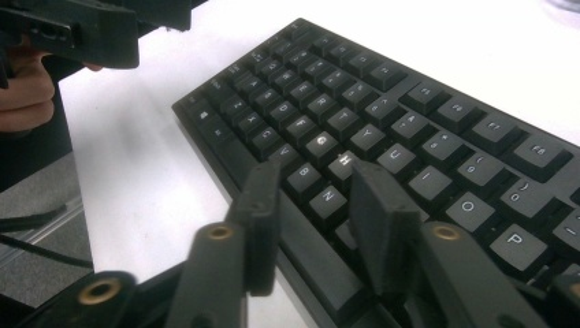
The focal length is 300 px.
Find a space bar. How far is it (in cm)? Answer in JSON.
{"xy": [339, 290], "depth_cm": 11.4}
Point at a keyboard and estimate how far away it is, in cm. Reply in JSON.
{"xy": [315, 105], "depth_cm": 17.5}
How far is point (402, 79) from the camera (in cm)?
17.1
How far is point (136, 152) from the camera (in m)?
0.228
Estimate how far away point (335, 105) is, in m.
0.171
